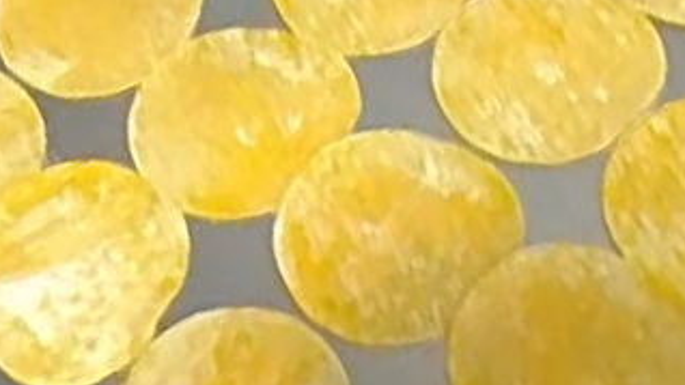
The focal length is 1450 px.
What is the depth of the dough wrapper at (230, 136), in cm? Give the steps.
Endpoints: (127, 116), (359, 116)
Real size ≈ 8.8 cm
Size in pixels = 359 - 127 = 232 px
Distance = focal length · real size / size in pixels = 1450 · 8.8 / 232 = 55.0 cm
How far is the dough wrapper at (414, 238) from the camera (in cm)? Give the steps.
Endpoints: (272, 238), (524, 238)
Real size ≈ 9.0 cm
Size in pixels = 524 - 272 = 252 px
Distance = focal length · real size / size in pixels = 1450 · 9.0 / 252 = 51.8 cm
